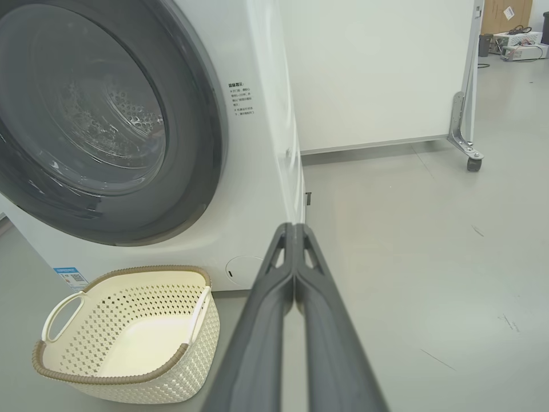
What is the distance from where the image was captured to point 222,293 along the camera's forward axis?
719mm

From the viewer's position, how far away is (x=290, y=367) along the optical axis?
0.509 m

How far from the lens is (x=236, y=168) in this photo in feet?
1.587

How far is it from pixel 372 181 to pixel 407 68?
41.5 cm

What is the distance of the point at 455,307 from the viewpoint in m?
0.580

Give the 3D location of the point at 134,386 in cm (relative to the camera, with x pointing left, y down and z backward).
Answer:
(21.2, 27.4, -42.3)

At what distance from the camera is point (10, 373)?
0.590 metres

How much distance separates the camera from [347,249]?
0.781 m

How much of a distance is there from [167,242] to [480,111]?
1656 millimetres

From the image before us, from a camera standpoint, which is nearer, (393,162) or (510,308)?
(510,308)

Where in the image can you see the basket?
[106, 375]

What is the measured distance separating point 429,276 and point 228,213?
19.50 inches

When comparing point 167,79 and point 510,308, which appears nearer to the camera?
point 167,79

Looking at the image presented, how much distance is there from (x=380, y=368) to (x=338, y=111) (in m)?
0.863

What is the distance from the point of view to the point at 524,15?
2.339 m

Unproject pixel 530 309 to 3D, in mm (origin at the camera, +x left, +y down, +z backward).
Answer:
(-521, 212, -542)

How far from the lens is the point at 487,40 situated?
7.889 feet

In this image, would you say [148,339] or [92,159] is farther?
[148,339]
